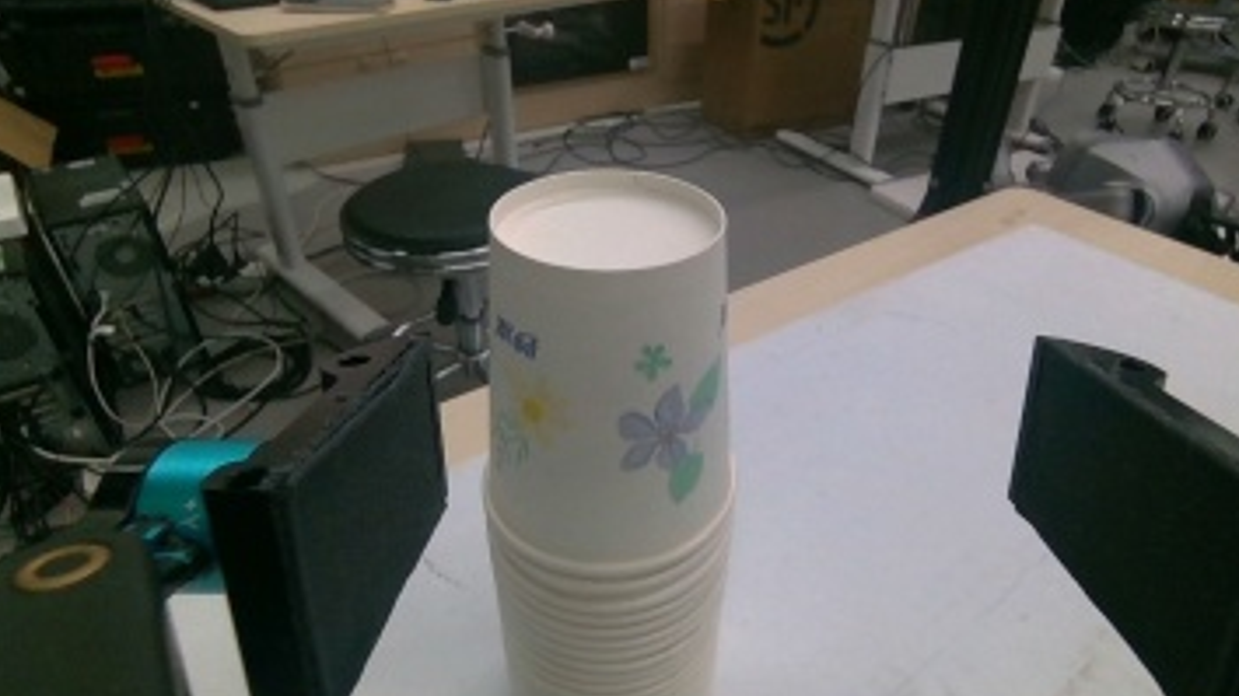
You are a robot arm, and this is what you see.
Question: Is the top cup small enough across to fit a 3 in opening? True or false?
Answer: true

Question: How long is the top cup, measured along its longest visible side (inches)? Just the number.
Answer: 3.8

